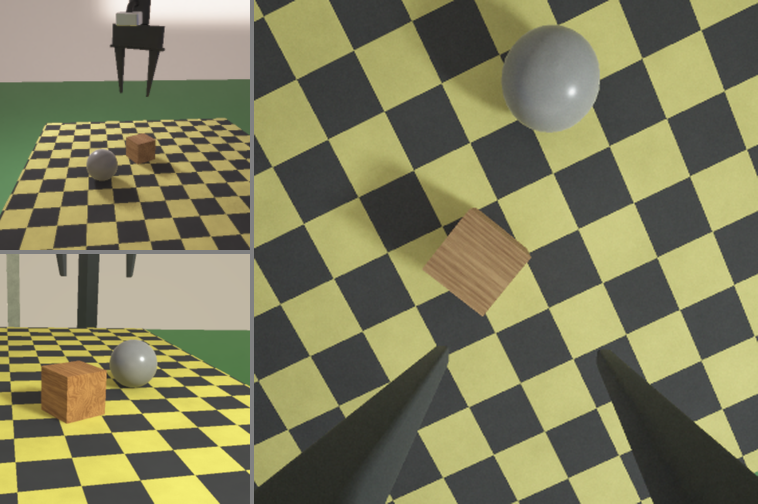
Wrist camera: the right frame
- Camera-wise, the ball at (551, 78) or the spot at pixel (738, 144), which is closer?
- the ball at (551, 78)
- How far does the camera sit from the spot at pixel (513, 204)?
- roughly 308 millimetres
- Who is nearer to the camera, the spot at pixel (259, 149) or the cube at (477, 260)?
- the cube at (477, 260)
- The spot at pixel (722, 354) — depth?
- roughly 323 millimetres
